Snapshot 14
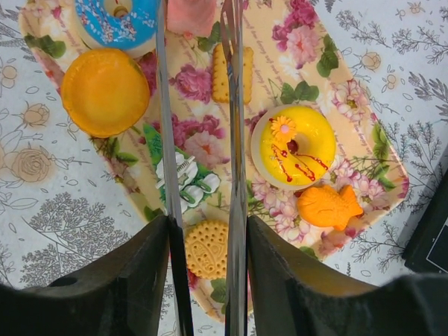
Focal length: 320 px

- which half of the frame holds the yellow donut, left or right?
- right
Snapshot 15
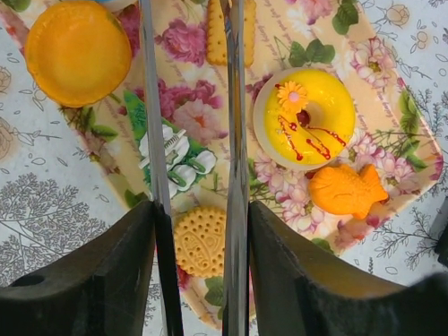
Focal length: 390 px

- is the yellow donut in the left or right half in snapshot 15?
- right
